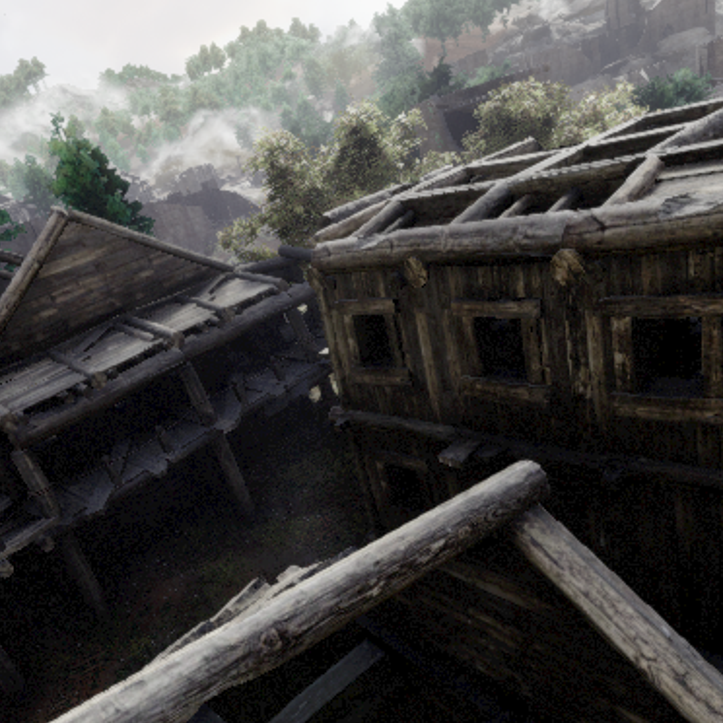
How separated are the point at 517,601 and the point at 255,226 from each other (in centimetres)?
2119

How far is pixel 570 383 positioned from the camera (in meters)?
7.85

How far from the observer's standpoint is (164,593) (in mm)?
15470

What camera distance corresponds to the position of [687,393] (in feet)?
22.7

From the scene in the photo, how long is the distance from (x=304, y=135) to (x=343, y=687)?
63.1 m

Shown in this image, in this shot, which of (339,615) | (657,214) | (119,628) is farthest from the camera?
(119,628)

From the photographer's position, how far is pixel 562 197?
905cm

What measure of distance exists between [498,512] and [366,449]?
5888mm

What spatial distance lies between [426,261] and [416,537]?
15.1 feet

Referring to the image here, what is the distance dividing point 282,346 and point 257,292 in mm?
3198

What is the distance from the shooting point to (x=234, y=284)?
63.7ft

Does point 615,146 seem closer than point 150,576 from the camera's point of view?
Yes

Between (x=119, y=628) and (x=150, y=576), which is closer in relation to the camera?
(x=119, y=628)

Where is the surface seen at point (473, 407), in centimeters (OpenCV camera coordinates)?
(161, 70, 912)

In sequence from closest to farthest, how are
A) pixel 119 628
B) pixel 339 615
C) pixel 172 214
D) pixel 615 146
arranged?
pixel 339 615, pixel 615 146, pixel 119 628, pixel 172 214

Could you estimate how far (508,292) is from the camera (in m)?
8.04

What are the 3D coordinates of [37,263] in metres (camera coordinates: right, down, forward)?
(-8.29, -2.46, 15.87)

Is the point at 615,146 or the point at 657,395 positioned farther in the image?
the point at 615,146

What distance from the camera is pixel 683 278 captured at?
6484mm

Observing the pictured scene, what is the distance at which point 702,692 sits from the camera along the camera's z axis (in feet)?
15.6

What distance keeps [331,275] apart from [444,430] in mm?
3086

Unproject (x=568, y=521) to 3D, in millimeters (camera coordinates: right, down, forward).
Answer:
(2878, 2267, 8642)

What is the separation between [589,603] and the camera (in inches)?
207
